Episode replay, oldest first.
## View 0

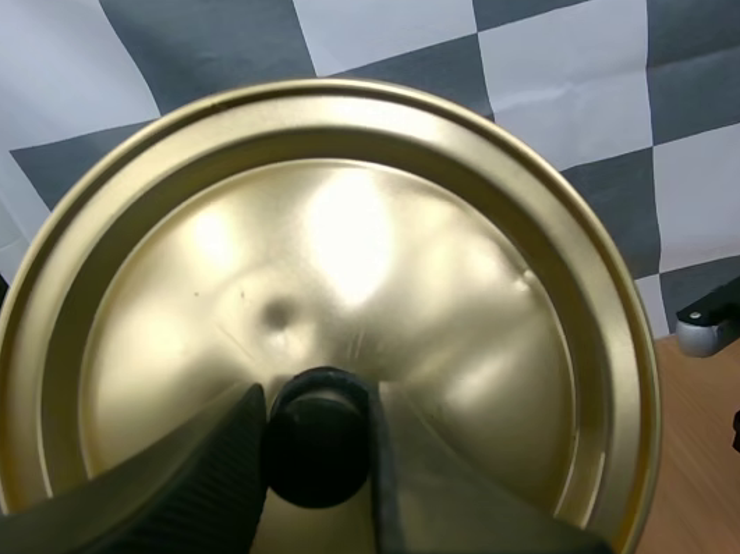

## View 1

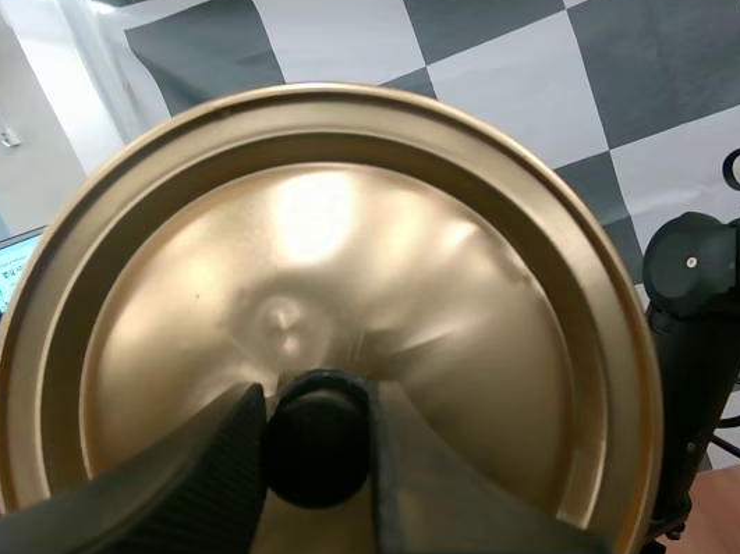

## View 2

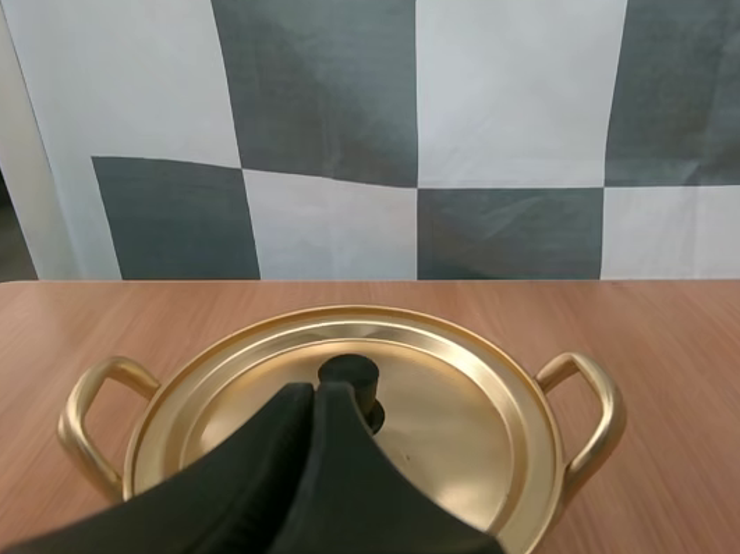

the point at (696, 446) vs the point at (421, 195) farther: point at (421, 195)
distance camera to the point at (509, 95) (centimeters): 42.0
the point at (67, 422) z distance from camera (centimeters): 20.4
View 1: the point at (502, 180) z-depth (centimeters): 14.7
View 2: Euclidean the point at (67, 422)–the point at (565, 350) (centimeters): 30.2
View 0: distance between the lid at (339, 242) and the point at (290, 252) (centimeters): 1.4
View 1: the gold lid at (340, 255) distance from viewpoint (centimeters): 15.1
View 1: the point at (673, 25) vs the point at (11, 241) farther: point at (11, 241)
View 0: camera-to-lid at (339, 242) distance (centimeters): 15.2
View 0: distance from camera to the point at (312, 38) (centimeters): 48.8
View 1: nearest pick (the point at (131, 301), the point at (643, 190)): point at (131, 301)
